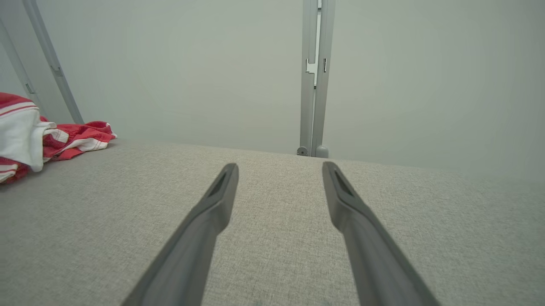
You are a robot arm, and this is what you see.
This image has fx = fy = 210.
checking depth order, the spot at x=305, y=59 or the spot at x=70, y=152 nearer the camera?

the spot at x=70, y=152

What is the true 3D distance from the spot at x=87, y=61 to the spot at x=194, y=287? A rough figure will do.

about 37 inches

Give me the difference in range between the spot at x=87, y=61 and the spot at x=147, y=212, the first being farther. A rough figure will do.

about 18 inches

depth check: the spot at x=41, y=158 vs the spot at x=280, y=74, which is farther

the spot at x=280, y=74

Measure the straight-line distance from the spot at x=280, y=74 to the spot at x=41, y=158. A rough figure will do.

about 20 inches

